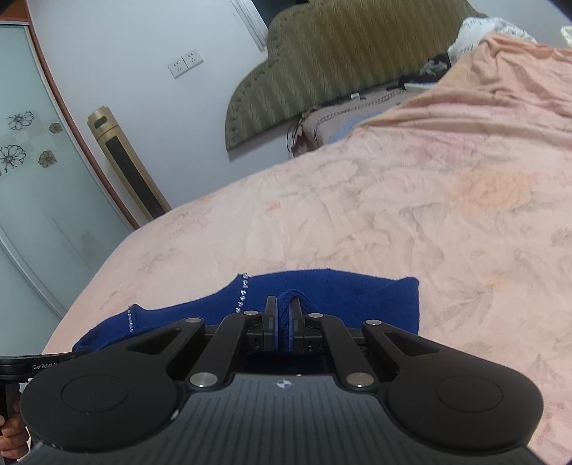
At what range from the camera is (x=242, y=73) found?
1.140m

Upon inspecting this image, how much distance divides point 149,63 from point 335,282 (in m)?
1.451

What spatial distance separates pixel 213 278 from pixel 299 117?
115.1 cm

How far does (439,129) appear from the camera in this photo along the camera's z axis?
0.363 metres

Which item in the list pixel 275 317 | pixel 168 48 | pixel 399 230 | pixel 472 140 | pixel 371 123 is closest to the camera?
pixel 275 317

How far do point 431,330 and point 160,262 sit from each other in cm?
43.5

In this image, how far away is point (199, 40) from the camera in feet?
3.349

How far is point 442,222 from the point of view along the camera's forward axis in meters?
0.220

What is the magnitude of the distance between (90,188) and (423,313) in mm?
1583

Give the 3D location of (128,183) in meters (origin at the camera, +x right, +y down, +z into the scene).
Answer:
(-0.725, -0.261, 1.088)

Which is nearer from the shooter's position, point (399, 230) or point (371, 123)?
point (399, 230)

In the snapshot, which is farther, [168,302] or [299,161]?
[299,161]

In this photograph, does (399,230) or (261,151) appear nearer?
(399,230)

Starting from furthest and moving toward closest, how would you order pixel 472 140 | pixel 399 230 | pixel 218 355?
pixel 472 140 > pixel 399 230 > pixel 218 355

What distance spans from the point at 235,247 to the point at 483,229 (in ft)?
0.992

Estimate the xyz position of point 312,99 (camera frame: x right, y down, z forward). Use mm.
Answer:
(147, -691, 1195)

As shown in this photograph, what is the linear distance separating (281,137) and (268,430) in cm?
139.1

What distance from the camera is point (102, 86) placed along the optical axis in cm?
104.6

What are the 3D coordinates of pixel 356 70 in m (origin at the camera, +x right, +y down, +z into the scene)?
(0.375, -0.854, 1.123)

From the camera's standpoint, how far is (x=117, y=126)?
99.9cm

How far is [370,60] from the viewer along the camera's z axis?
1092mm

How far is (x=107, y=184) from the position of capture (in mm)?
1307

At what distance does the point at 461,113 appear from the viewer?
328mm
